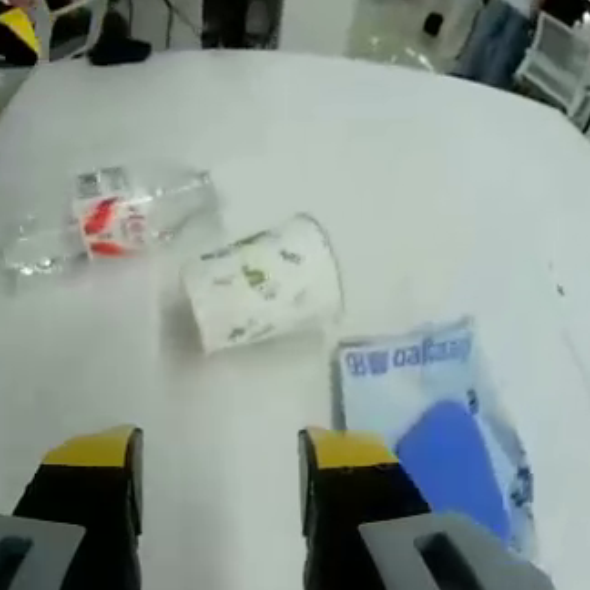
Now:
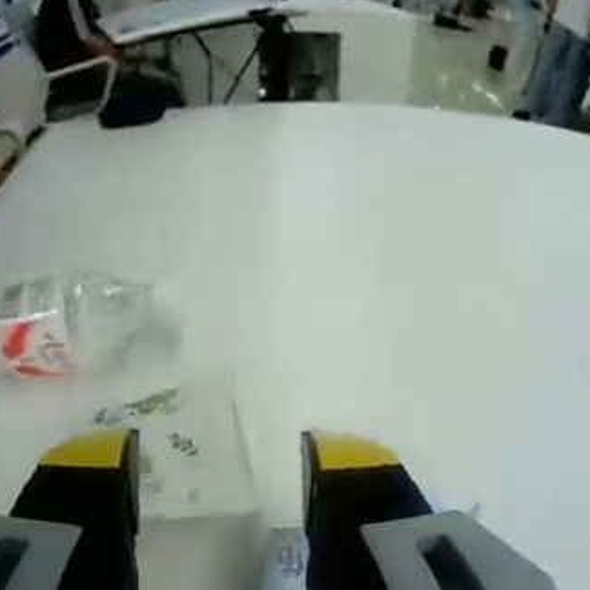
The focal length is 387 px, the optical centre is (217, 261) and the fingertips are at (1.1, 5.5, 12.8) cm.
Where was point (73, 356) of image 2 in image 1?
[147, 230]
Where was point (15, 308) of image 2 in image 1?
[95, 189]
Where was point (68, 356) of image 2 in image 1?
[144, 229]
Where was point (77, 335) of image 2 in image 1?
[154, 209]
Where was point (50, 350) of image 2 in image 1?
[130, 223]
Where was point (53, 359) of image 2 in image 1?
[130, 234]
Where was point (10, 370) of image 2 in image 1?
[83, 249]
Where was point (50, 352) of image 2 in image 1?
[129, 225]
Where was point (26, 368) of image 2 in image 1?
[101, 246]
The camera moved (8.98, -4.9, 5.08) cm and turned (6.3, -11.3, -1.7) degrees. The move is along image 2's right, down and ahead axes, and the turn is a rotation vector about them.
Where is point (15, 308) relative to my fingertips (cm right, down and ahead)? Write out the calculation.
In image 1: (95, 189)
Lens distortion: too large to triangulate
Estimated depth ≈ 20.8 cm
Right of the camera ≈ -12.1 cm
Down from the camera ≈ 2.8 cm
From the fingertips = (right, down, depth) - fingertips = (-12.1, 2.8, 20.8) - (1.1, 5.5, 12.8) = (-13.2, -2.7, 8.0) cm
Would the fingertips close on that exact spot? no
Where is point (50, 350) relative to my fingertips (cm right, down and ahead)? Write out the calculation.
In image 1: (130, 223)
Lens distortion: too large to triangulate
Estimated depth ≈ 20.5 cm
Right of the camera ≈ -9.7 cm
Down from the camera ≈ 5.2 cm
From the fingertips = (right, down, depth) - fingertips = (-9.7, 5.2, 20.5) - (1.1, 5.5, 12.8) = (-10.8, -0.3, 7.7) cm
Would the fingertips close on that exact spot? no
